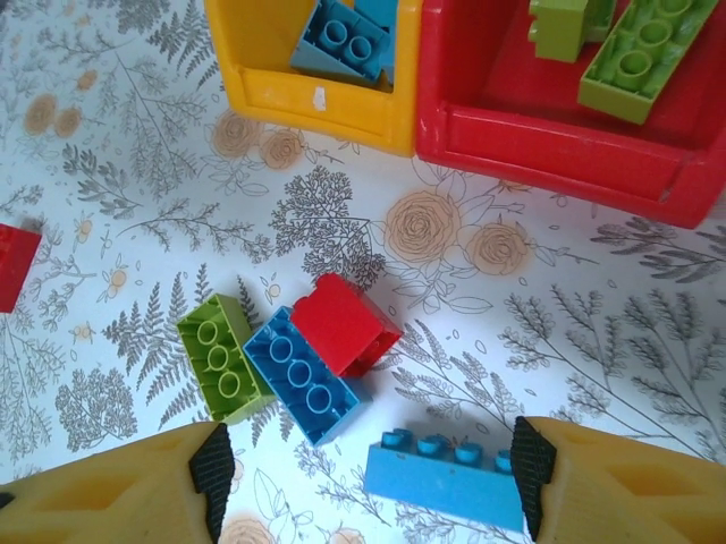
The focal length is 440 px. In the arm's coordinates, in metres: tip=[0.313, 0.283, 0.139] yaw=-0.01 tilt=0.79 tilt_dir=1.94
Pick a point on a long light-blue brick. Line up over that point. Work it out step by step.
Long light-blue brick: pixel (448, 486)
Where the gripper would land: (463, 416)
Error right in the image ≈ -0.003 m
Error up in the image ≈ -0.025 m
Image right, in the arm's axes = (cos(yaw), sin(yaw)) = (cos(-0.01), sin(-0.01)) = (1.000, -0.010)
Image up, in the arm's axes = (-sin(yaw), cos(yaw)) = (0.010, 1.000)
Move = error right × image right + error up × image up = -0.003 × (1.000, -0.010) + (-0.025) × (0.010, 1.000) = (-0.003, -0.025) m
New position = tip + move = (0.313, 0.283) + (-0.003, -0.025) = (0.310, 0.258) m
Distance to move = √((-0.003)² + (-0.025)²) = 0.025 m
Lined up already (within 0.02 m)? 0.025 ≥ 0.02, so no
